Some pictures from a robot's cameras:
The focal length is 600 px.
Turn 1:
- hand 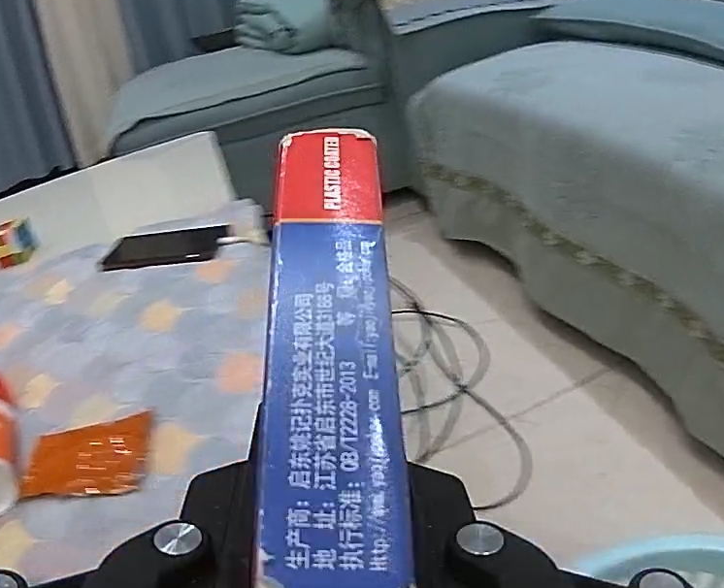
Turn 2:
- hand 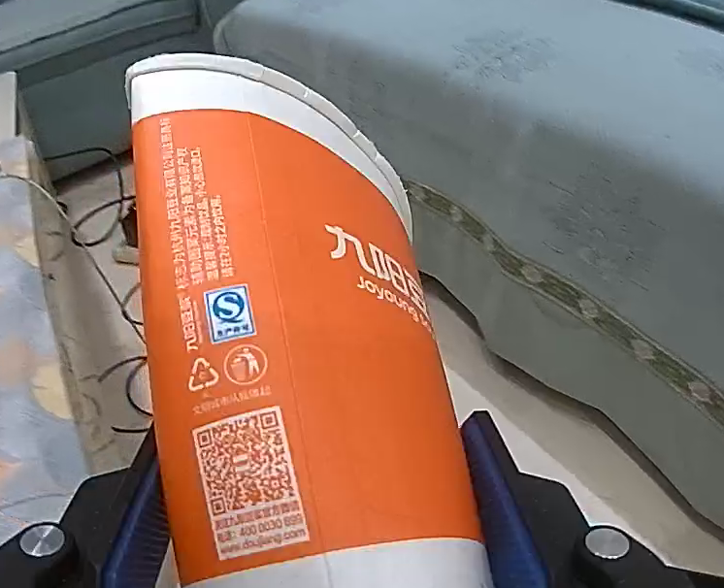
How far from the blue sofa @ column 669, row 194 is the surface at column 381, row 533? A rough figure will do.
51 centimetres
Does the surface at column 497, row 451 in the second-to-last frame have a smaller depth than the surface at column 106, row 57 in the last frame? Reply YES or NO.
YES
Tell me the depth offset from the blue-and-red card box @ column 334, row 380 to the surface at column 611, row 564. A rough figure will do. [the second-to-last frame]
26 centimetres
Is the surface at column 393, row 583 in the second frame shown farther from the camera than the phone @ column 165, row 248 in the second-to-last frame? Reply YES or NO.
NO
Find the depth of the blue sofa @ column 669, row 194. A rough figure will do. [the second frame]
49 centimetres
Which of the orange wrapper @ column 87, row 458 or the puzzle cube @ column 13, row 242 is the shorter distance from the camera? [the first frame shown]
the orange wrapper
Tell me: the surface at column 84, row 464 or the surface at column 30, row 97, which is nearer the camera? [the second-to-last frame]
the surface at column 84, row 464
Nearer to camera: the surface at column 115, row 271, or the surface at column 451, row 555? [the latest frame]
the surface at column 451, row 555
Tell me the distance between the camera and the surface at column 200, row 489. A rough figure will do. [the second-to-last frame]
9 centimetres
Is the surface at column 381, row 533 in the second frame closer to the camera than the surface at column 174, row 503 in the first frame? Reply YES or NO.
YES
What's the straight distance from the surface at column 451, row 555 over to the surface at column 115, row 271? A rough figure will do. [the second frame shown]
113 centimetres
